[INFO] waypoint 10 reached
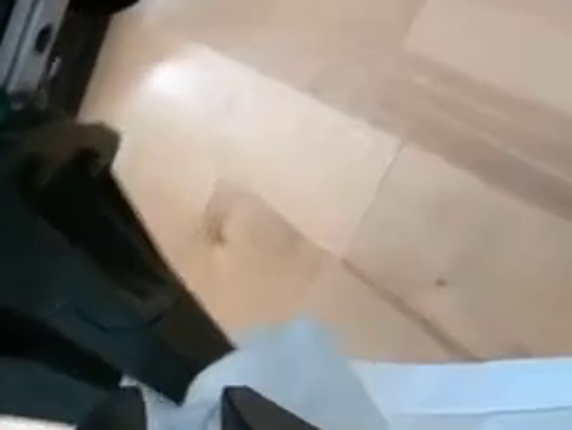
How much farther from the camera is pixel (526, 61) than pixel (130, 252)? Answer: Around 7.9 cm, I think.
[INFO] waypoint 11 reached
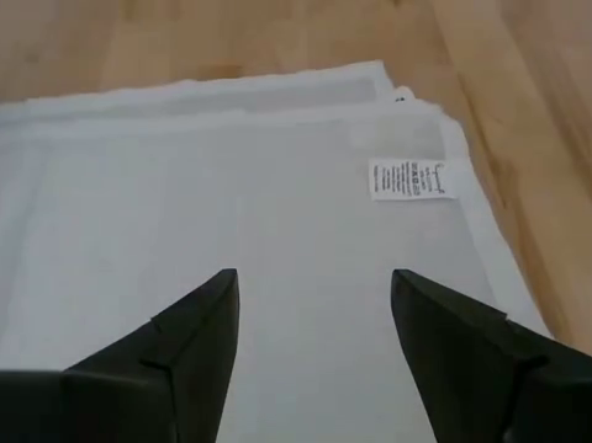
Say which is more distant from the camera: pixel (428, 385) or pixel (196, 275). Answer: pixel (196, 275)
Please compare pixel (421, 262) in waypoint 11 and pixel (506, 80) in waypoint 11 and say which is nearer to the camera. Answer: The closer one is pixel (421, 262) in waypoint 11.
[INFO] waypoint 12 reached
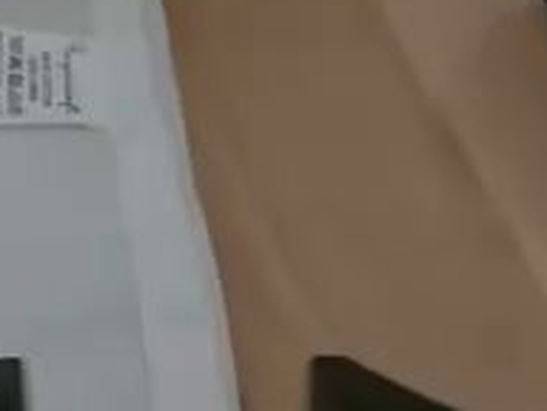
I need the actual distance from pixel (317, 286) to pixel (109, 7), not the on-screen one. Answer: The distance is about 8.8 cm.
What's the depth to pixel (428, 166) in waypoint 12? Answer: About 22.2 cm from the camera.
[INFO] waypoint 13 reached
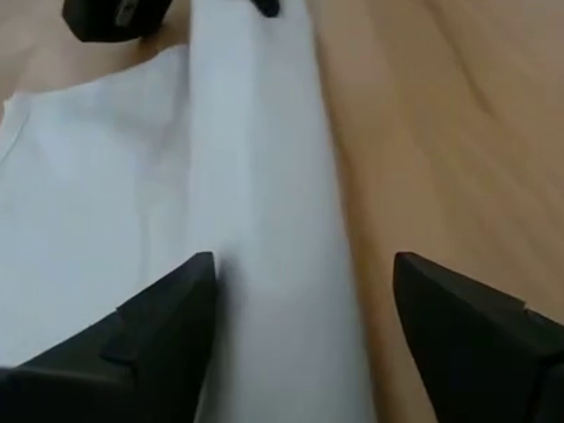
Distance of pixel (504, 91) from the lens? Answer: It's roughly 17.3 cm from the lens.
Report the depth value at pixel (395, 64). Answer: Roughly 20.3 cm from the viewpoint.
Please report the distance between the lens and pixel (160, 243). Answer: It's 17.4 cm away.
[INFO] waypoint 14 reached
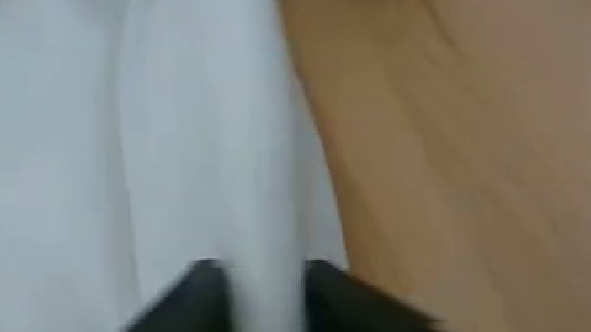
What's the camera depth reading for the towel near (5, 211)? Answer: Close to 16.0 cm.
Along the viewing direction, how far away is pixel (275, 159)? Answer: It's 12.8 cm away.
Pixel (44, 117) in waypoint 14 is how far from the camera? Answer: 18.5 cm, roughly.
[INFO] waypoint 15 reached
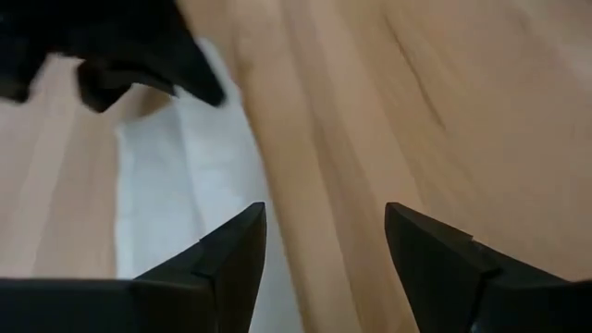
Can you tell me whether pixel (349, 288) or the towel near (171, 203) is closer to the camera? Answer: It's pixel (349, 288).
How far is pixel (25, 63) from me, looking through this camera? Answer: Somewhere near 16.8 cm.
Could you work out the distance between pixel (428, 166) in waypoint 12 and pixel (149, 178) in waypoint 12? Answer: 6.5 cm
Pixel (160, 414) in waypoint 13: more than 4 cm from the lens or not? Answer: Yep.
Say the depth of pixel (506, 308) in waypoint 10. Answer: 21.6 cm, roughly.
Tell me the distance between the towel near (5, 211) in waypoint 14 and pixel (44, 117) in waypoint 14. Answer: My estimate is 4.0 cm.
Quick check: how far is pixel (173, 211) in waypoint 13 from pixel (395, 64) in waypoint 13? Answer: My estimate is 11.9 cm.
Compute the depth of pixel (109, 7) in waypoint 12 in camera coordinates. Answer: Close to 22.7 cm.
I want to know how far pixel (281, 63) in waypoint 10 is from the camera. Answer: Depth: 32.9 cm.
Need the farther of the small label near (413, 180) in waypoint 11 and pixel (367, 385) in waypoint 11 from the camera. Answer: The small label near (413, 180) in waypoint 11, by depth.
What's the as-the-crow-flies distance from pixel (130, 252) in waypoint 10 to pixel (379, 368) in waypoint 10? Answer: Approximately 12.0 cm.
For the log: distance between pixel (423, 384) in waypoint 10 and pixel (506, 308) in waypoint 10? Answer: Straight line: 3.5 cm.
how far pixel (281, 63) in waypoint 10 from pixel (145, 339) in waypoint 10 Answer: 21.0 cm or so.
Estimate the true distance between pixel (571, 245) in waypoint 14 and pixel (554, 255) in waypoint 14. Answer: About 0.6 cm.
